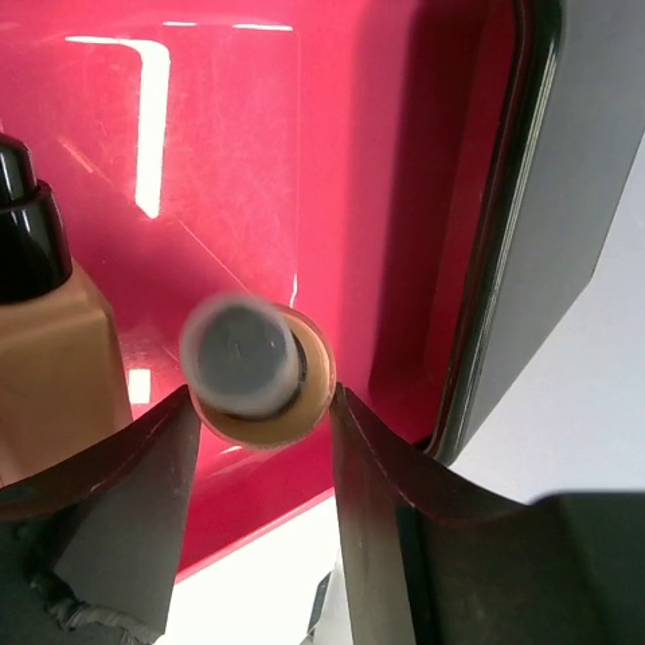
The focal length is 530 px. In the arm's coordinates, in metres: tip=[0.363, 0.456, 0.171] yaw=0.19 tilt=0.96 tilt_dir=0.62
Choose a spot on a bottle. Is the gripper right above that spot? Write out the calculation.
Bottle: pixel (27, 321)
Where the gripper would land: (189, 352)
Gap right in the picture ≈ -0.051 m
Gap up in the picture ≈ 0.039 m
Picture right, in the arm's axes = (cos(yaw), sin(yaw)) = (cos(0.19), sin(0.19)) = (0.982, 0.189)
Picture up, in the arm's axes = (-sin(yaw), cos(yaw)) = (-0.189, 0.982)
Move = gap right × picture right + gap up × picture up = -0.051 × (0.982, 0.189) + 0.039 × (-0.189, 0.982) = (-0.057, 0.029) m
New position = tip + move = (0.363, 0.456) + (-0.057, 0.029) = (0.306, 0.485) m
Length of the move = √((-0.057)² + 0.029²) = 0.064 m
Lined up (within 0.02 m)? 0.064 ≥ 0.02, so no
